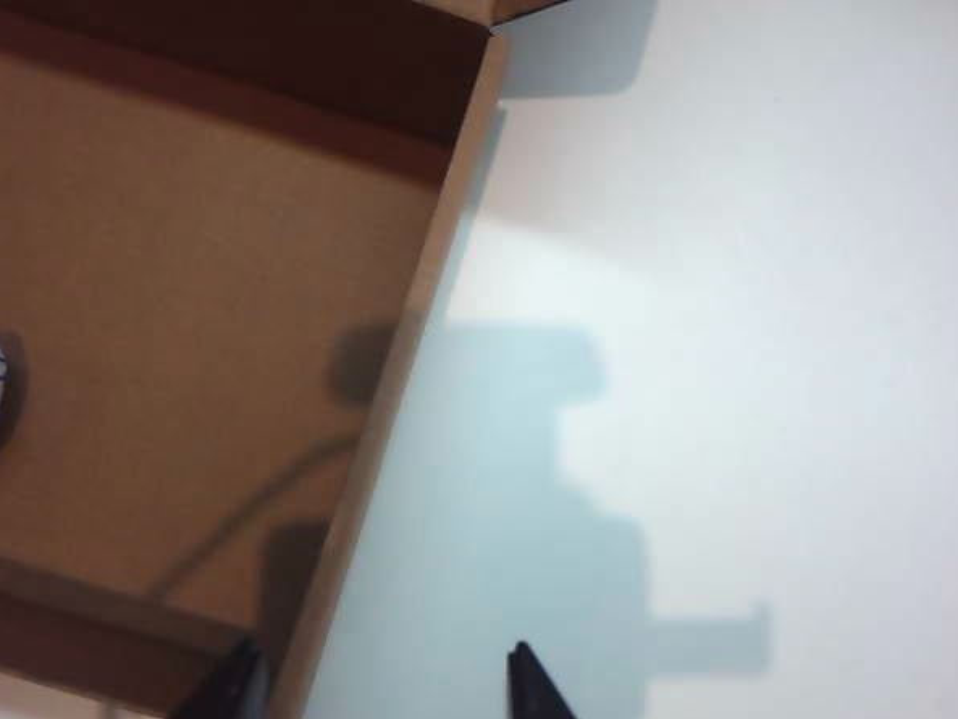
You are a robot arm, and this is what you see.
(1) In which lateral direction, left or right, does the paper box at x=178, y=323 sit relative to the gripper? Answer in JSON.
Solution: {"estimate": "left"}
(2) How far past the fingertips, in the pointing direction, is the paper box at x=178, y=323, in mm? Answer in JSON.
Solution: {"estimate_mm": 147}
